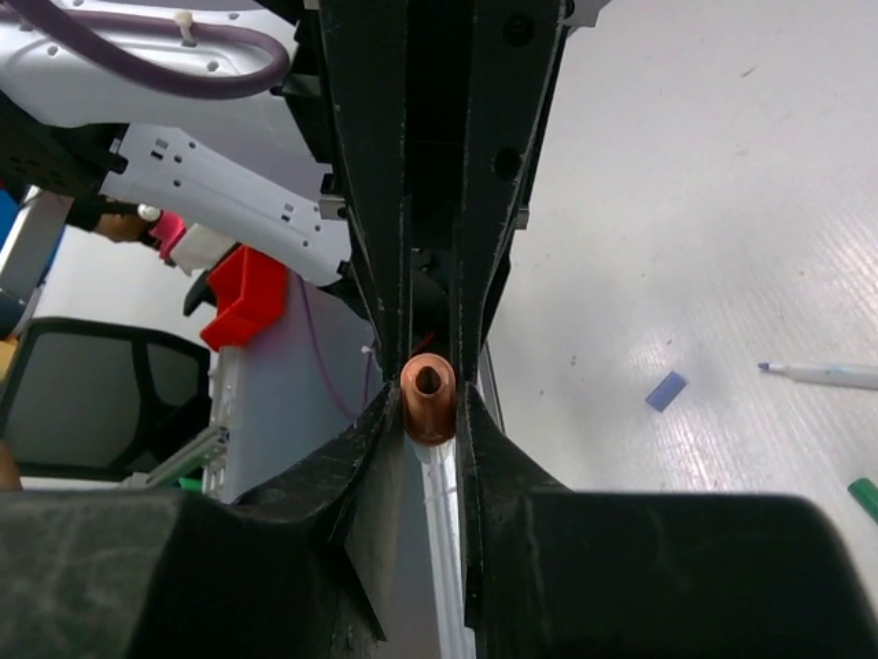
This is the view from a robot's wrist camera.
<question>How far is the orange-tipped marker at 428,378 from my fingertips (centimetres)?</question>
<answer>1.2 centimetres</answer>
